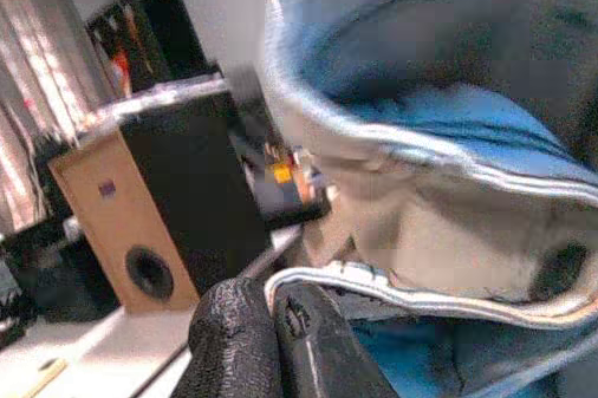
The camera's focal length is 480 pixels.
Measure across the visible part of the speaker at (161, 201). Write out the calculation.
Real span: about 33.3 cm
Opposite edges: (84, 230), (243, 171)
Span in the image = sqrt((243 - 84)^2 + (230 - 171)^2) = 170 px
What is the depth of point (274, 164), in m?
1.17
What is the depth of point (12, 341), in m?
1.11
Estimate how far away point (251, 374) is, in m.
0.06
